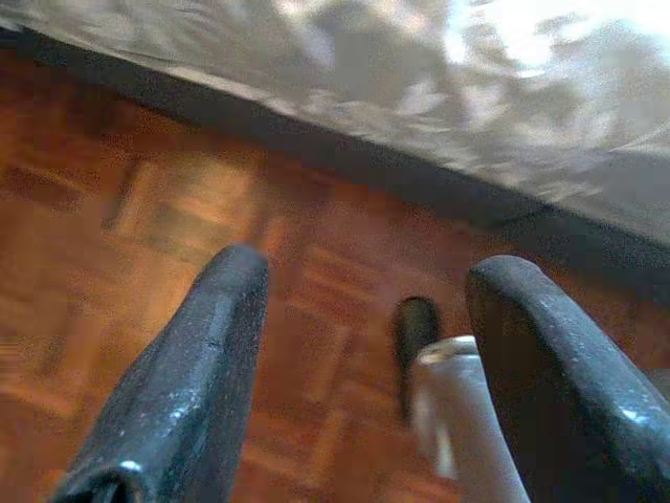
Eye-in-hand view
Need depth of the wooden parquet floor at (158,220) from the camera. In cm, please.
68.4
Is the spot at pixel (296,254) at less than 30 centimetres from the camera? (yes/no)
No.
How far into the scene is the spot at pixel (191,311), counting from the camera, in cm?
6.9
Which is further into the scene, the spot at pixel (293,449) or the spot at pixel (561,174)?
spot at pixel (293,449)
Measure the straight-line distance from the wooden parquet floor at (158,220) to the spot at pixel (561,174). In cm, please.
57.9
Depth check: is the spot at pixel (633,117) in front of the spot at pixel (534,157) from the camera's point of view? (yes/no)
Yes.
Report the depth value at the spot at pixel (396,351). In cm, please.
66.5
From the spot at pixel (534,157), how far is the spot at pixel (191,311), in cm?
34.0
